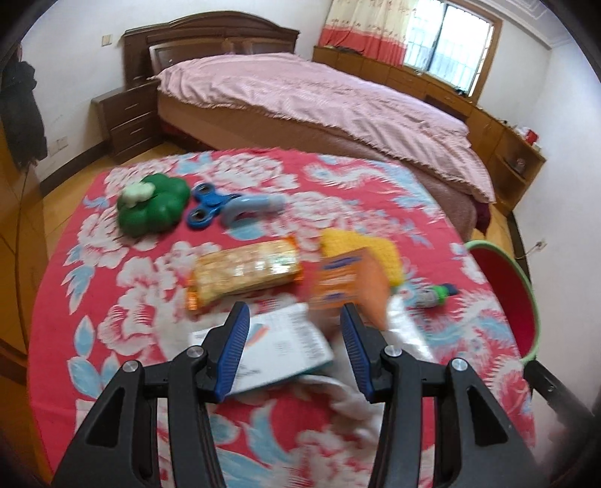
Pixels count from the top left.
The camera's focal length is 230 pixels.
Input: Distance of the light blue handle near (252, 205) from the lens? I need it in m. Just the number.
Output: 0.233
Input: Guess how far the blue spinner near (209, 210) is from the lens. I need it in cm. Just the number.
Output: 23.5
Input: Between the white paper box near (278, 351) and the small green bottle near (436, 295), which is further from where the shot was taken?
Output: small green bottle
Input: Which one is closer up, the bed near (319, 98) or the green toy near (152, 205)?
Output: green toy
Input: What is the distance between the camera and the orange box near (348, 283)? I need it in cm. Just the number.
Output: 14.7
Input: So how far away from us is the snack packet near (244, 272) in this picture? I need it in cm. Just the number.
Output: 17.8
